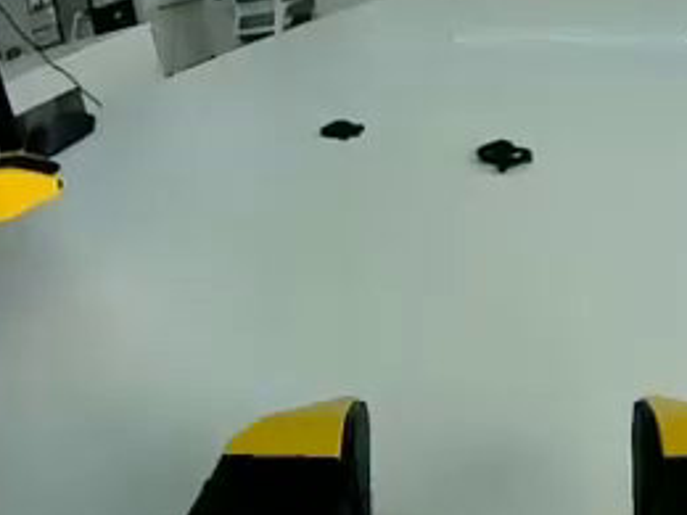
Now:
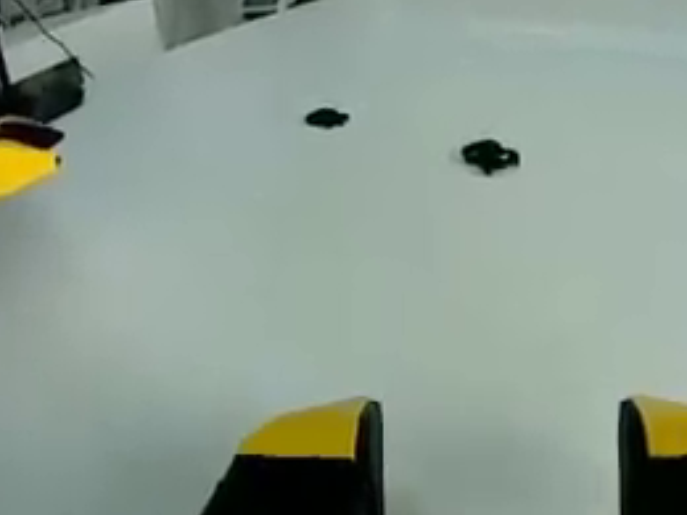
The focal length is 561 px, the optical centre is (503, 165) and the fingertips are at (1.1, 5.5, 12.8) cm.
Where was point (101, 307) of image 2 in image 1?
[119, 327]
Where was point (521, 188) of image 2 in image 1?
[532, 188]
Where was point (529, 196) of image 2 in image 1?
[540, 197]
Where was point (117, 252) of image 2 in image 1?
[131, 273]
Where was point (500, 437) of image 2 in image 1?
[507, 443]
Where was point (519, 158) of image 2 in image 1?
[532, 156]
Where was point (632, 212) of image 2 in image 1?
[639, 202]
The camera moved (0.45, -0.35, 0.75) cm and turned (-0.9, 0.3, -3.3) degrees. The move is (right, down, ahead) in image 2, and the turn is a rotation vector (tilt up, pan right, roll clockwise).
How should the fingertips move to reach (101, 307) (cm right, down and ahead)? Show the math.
Match in image 1: (119, 327)
Lens distortion: too large to triangulate
Depth by eye: about 18.9 cm
Right of the camera: about -17.3 cm
Down from the camera: about 6.1 cm
From the fingertips = (right, down, depth) - fingertips = (-17.3, 6.1, 18.9) - (1.1, 5.5, 12.8) = (-18.4, 0.6, 6.1) cm
Between the fingers? no
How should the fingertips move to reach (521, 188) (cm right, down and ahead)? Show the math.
Match in image 1: (532, 188)
Lens distortion: small
Corrected for the turn = (532, 188) rotated by (0.9, -0.3, 3.3) degrees = (528, 181)
Shift in x = 528 - 521 = 7 px, too small to triangulate
Depth by eye: about 27.2 cm
Right of the camera = (x - centre x) * depth / focal length = (521 - 503) * 27.2 / 561 = 0.9 cm
Down from the camera = (y - centre y) * depth / focal length = (188 - 165) * 27.2 / 561 = 1.1 cm
From the fingertips = (right, down, depth) - fingertips = (0.9, 1.1, 27.2) - (1.1, 5.5, 12.8) = (-0.2, -4.4, 14.4) cm
Between the fingers? no
